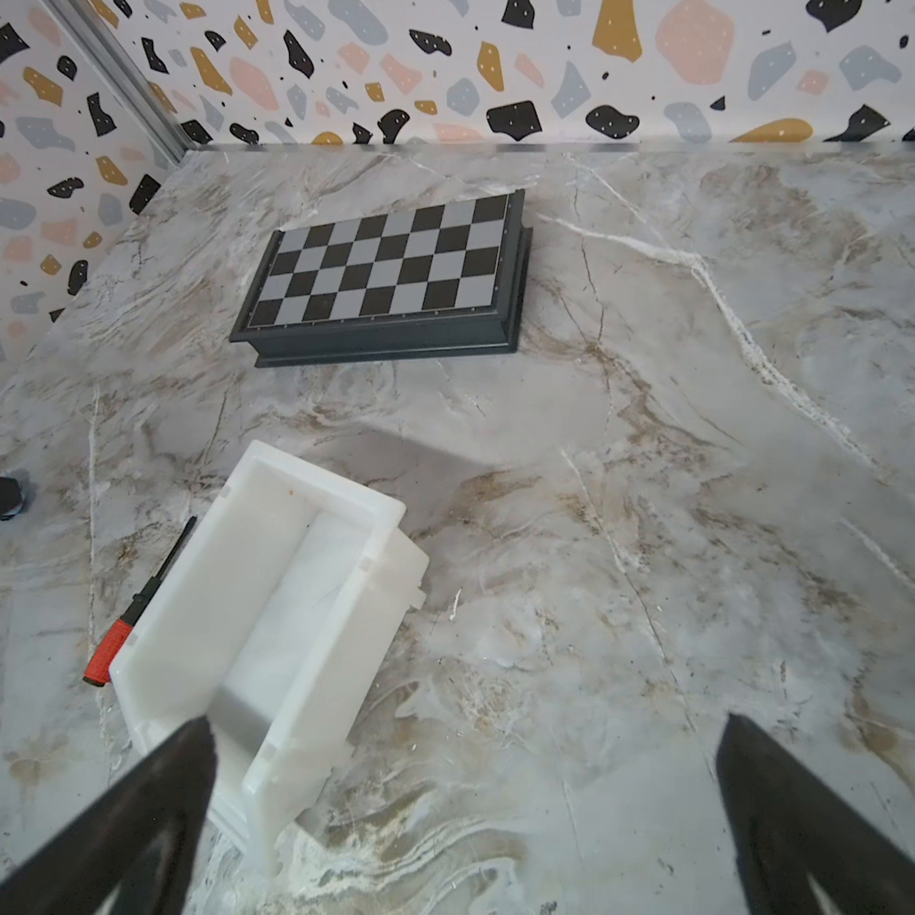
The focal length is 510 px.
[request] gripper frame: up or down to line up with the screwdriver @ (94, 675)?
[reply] down
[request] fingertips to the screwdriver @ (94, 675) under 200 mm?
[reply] no
